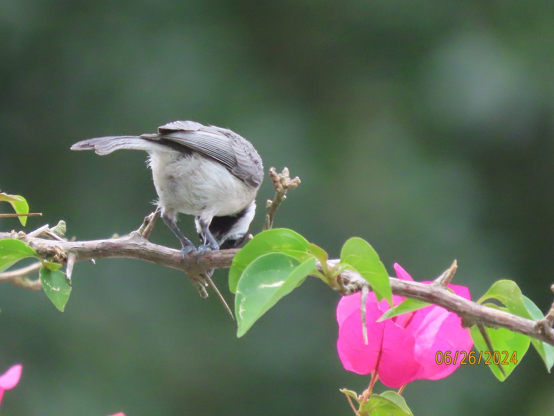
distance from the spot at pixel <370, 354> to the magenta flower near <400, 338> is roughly 1.6 cm
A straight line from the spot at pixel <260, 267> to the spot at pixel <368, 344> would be 7.9 cm long.
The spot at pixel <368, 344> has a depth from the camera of 45.0 cm.
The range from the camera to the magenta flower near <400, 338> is 44.9 cm.
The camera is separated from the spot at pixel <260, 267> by 40.1 cm.
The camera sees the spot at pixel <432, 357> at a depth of 44.7 cm.
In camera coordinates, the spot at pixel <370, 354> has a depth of 45.3 cm.
